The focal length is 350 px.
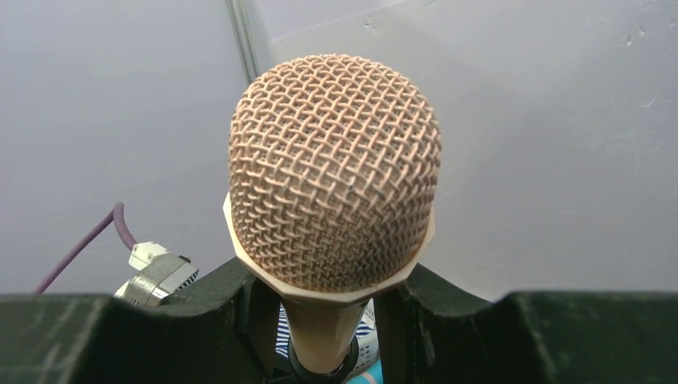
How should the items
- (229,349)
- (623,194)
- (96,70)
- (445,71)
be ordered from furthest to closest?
(96,70) > (445,71) > (623,194) > (229,349)

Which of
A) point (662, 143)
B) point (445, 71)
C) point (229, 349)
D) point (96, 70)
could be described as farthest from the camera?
point (96, 70)

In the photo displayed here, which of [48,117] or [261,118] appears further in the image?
[48,117]

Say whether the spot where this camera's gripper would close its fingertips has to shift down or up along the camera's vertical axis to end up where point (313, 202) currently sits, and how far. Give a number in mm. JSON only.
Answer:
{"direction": "up", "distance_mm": 17}

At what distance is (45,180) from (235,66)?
457 millimetres

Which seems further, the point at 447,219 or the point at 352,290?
the point at 447,219

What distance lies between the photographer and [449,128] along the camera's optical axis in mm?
617

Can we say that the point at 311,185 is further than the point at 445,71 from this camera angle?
No

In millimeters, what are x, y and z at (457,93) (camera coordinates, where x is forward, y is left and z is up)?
(585, -209, 175)

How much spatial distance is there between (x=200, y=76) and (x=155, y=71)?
9.7cm

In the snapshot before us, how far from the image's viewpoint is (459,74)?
0.571 meters

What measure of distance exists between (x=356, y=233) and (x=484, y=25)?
57.0 centimetres

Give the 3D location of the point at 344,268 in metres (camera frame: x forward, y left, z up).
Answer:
(0.072, -0.002, -0.015)

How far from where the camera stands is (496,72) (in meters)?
0.535

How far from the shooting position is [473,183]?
24.76 inches

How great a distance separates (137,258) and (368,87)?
0.177 meters

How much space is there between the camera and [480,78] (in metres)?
0.553

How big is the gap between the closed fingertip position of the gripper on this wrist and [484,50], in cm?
51.2

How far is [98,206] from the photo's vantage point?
0.658 meters

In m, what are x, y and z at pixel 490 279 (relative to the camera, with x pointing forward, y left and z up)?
(0.682, -0.309, -0.165)

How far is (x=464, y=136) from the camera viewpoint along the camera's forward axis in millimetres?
607

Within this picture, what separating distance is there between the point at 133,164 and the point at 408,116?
75.4cm

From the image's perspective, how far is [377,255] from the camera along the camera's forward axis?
0.237ft

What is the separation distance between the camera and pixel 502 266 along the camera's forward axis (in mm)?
654

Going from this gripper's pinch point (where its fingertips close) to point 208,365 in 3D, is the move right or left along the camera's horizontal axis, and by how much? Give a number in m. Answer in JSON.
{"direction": "left", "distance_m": 0.018}

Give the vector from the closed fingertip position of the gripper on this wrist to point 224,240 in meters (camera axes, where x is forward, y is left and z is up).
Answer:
(0.718, 0.274, -0.093)

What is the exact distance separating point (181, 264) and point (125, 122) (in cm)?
59.8
